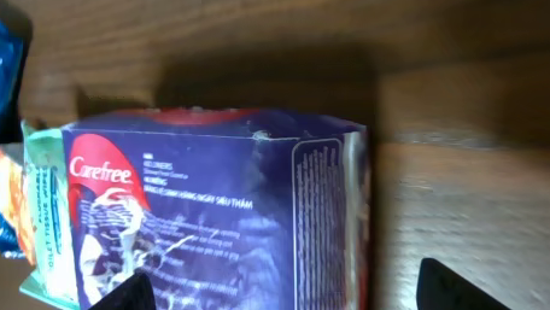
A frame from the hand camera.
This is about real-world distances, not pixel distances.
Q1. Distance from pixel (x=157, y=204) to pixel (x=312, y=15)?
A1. 9.4 cm.

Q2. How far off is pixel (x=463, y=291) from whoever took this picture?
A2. 7.5 cm.

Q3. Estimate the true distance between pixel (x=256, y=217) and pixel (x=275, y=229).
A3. 0.7 cm.

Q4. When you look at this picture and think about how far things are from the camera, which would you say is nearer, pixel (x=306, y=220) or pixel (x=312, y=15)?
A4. Pixel (x=306, y=220).

